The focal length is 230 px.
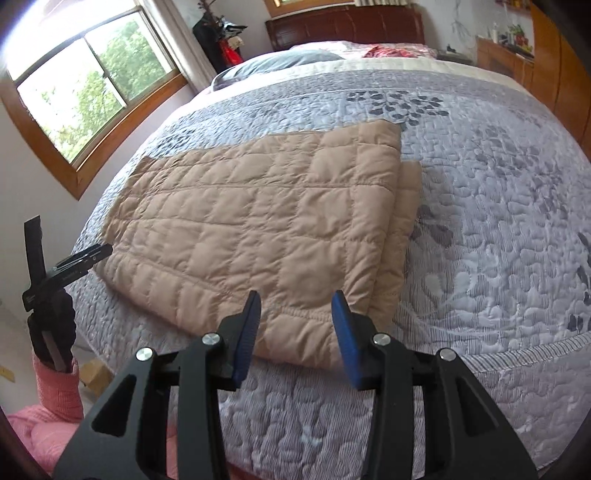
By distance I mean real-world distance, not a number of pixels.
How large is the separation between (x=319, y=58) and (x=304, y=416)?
1.206m

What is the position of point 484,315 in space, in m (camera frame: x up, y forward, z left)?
(-0.065, 0.141, -0.166)

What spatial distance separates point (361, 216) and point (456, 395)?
0.153 meters

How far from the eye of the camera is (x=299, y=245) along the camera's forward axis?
0.187 m

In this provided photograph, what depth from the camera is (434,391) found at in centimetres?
5.4

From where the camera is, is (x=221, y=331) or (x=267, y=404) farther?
(x=267, y=404)

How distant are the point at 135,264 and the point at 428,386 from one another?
32.4 centimetres

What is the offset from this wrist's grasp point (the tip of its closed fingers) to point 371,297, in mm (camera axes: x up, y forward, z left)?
(-4, 28, -54)

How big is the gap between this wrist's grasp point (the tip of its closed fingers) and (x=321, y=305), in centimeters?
3.5

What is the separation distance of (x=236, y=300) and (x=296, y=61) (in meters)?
1.102

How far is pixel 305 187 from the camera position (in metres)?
0.214

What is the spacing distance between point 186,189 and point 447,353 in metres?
0.324

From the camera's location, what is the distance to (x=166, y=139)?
594 millimetres

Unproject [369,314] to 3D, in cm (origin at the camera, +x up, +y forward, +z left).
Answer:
(-5.3, 15.7, -5.4)

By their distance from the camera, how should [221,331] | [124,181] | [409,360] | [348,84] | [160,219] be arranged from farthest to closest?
[124,181], [348,84], [160,219], [221,331], [409,360]

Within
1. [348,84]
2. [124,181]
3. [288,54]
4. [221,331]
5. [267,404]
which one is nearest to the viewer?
[221,331]

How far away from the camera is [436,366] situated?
6.0 centimetres

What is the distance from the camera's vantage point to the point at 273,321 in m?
0.162

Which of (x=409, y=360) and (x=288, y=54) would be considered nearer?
(x=409, y=360)

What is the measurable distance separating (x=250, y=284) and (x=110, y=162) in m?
1.641

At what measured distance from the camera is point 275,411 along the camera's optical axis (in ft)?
0.511

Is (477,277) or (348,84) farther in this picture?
(348,84)

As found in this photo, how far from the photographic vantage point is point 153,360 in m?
0.061

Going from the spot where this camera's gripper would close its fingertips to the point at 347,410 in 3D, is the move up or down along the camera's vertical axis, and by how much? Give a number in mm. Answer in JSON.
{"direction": "down", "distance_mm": 100}

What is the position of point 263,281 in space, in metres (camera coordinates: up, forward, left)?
(-0.032, 0.180, 0.027)

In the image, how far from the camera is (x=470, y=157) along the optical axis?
226 mm

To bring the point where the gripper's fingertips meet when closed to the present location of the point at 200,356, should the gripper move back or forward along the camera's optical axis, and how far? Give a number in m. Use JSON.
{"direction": "back", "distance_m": 0.064}
